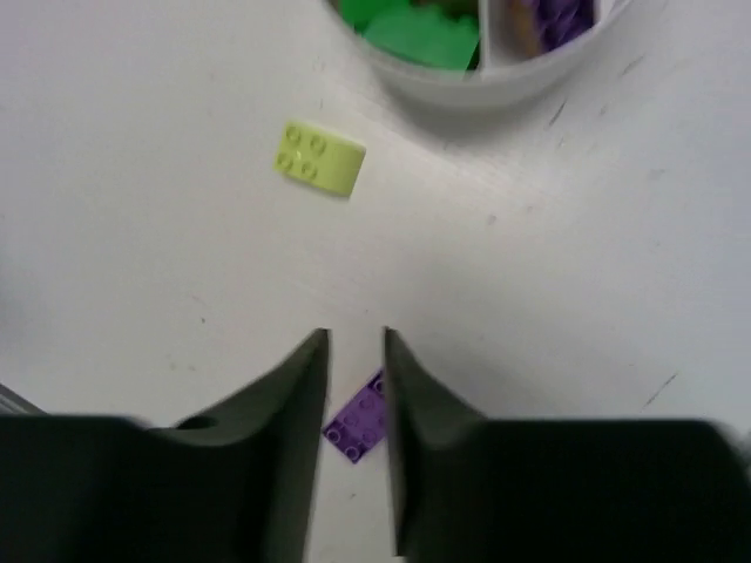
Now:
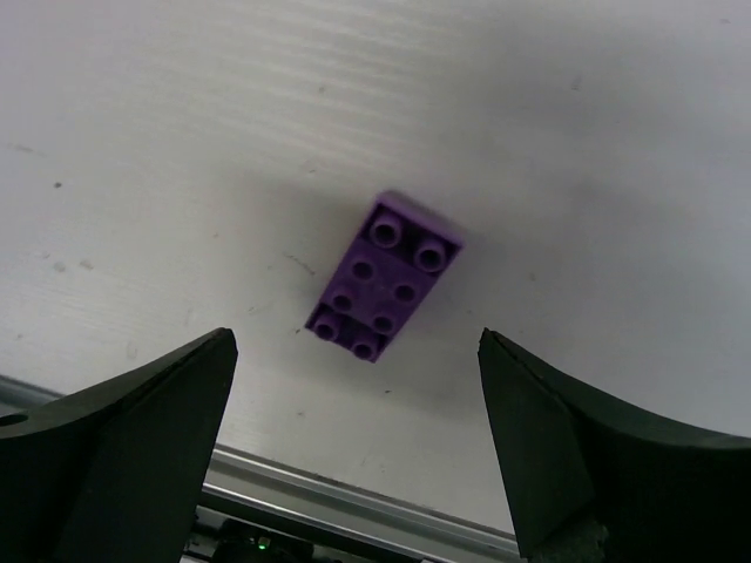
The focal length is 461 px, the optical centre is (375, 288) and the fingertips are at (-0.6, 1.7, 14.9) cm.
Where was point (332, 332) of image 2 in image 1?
[337, 438]
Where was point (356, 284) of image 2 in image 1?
[358, 412]
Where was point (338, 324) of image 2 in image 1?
[341, 433]
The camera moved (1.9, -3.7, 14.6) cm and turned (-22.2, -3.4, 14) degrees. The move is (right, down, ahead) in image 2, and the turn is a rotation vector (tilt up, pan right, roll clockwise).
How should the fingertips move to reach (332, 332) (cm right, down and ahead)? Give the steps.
In image 1: (337, 438)
Lens distortion: small
Without the rotation = (337, 438) rotated by (22.2, 3.4, -14) degrees = (380, 257)
Shift in y = 257 - 332 = -75 px
Pixels from centre = 257 - 288 = -31 px
Depth = (focal length × move down - pixels from centre × move ahead) / shift = (461 × (-3.7) - (-31) × 14.6) / (-75) = (-1705.7 - (-452.6)) / (-75) = -1253.1 / (-75) = 16.7 cm
Right of the camera = (x - centre x) × depth / focal length = (332 - 375) × 16.7 / 461 = -1.6 cm
Down from the camera = (y - centre y) × depth / focal length = (332 - 288) × 16.7 / 461 = 1.6 cm
Offset = (right, down, depth) - fingertips = (-1.6, 1.6, 16.7) - (-0.6, 1.7, 14.9) = (-1.0, -0.1, 1.8) cm
Would the fingertips close on that exact spot? maybe
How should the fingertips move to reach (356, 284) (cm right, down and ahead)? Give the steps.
In image 1: (358, 412)
Lens distortion: small
Without the rotation = (358, 412) rotated by (22.2, 3.4, -14) degrees = (394, 229)
Shift in y = 229 - 284 = -55 px
Pixels from centre = 229 - 288 = -59 px
Depth = (focal length × move down - pixels from centre × move ahead) / shift = (461 × (-3.7) - (-59) × 14.6) / (-55) = (-1705.7 - (-861.4)) / (-55) = -844.3 / (-55) = 15.4 cm
Right of the camera = (x - centre x) × depth / focal length = (356 - 375) × 15.4 / 461 = -0.6 cm
Down from the camera = (y - centre y) × depth / focal length = (284 - 288) × 15.4 / 461 = -0.1 cm
Offset = (right, down, depth) - fingertips = (-0.6, -0.1, 15.4) - (-0.6, 1.7, 14.9) = (0.0, -1.8, 0.5) cm
Would the fingertips close on that exact spot? no
